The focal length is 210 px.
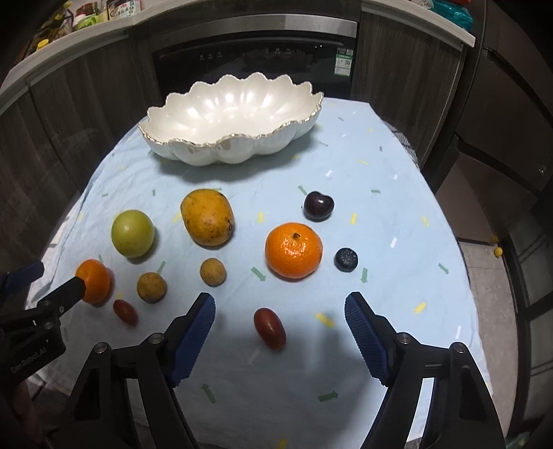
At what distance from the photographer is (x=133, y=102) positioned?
438mm

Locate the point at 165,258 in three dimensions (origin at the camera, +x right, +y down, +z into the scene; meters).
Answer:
(-0.111, 0.021, 0.189)

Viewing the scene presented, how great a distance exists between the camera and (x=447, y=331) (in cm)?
13.9

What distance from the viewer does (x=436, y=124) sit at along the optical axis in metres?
0.473

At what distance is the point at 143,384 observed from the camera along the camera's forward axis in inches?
1.75

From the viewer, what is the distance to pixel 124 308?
0.145 m

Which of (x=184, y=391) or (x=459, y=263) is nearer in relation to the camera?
(x=184, y=391)

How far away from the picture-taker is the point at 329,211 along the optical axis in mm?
204

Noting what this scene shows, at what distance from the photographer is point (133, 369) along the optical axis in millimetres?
53

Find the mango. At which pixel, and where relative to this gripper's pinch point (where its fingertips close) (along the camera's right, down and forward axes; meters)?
[207, 218], offset (-0.063, -0.053, 0.048)

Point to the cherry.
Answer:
[318, 206]

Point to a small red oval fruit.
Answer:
[270,327]

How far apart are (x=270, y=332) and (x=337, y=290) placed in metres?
0.067

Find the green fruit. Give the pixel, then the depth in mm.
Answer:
(132, 233), 162 mm

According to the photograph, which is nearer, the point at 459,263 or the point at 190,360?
the point at 190,360

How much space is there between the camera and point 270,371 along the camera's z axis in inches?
5.34

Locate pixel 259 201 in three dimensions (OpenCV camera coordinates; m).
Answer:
(-0.021, -0.039, 0.230)

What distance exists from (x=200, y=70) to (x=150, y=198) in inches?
18.96

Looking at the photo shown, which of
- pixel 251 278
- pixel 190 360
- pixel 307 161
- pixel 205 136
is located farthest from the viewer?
pixel 205 136

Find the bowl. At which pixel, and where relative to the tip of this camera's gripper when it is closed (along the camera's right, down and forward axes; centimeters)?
[165,145], offset (-13.1, -14.2, 7.5)

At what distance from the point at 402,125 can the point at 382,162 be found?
413mm

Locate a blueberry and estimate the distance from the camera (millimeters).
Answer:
(346, 259), 178 millimeters

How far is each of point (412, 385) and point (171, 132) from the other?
409 millimetres
